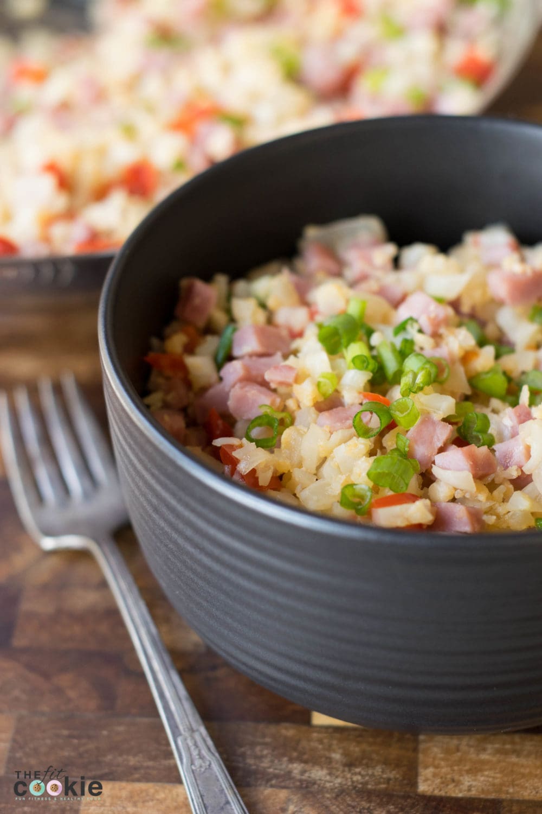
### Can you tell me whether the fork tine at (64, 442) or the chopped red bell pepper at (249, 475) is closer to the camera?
chopped red bell pepper

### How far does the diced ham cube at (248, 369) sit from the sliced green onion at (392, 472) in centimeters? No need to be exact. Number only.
5

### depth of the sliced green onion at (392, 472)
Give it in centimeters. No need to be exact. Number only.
26

